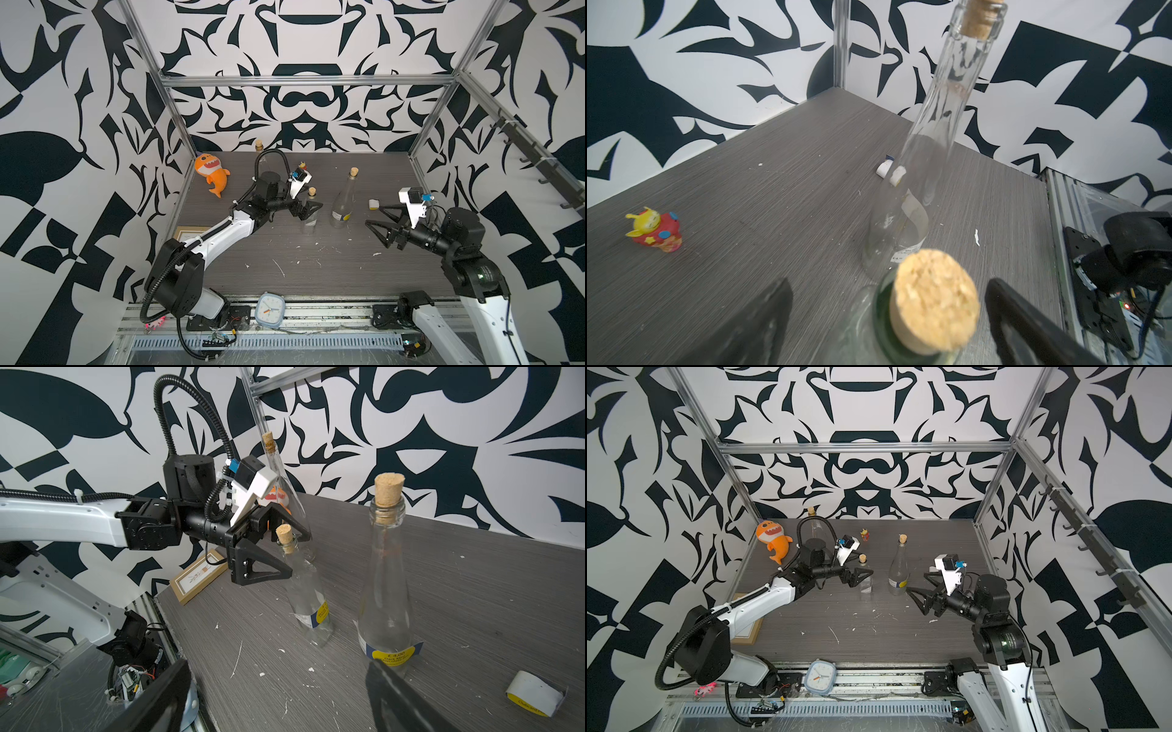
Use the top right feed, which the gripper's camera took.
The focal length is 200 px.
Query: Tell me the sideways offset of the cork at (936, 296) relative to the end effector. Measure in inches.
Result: The left/right gap between the gripper fingers and the cork at (936, 296) measures 0.5in to the right.
